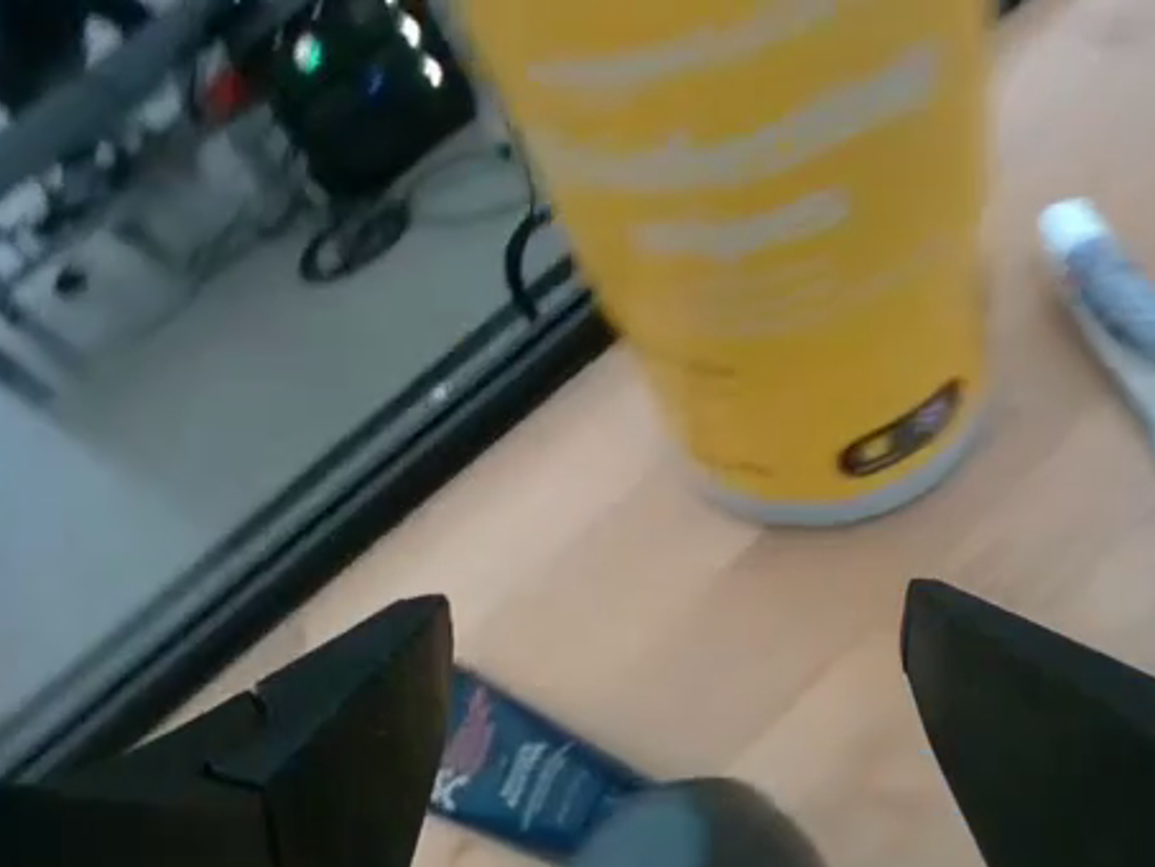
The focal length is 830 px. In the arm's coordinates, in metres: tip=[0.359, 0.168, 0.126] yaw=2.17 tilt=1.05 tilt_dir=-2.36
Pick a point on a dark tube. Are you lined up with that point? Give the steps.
Dark tube: pixel (539, 781)
Going straight down, the gripper lands at: (797, 855)
Offset right in the image ≈ -0.063 m
Offset up in the image ≈ 0.019 m
Image right, in the arm's axes = (cos(yaw), sin(yaw)) = (cos(2.17), sin(2.17)) = (-0.564, 0.826)
Image up, in the arm's axes = (-sin(yaw), cos(yaw)) = (-0.826, -0.564)
Move = offset right · image right + offset up · image up = -0.063 · (-0.564, 0.826) + 0.019 · (-0.826, -0.564) = (0.020, -0.063) m
Target = tip + move = (0.359, 0.168) + (0.020, -0.063) = (0.379, 0.105) m
Length of the move = √(0.020² + (-0.063)²) = 0.066 m
Lined up (within 0.02 m)? 0.066 ≥ 0.02, so no
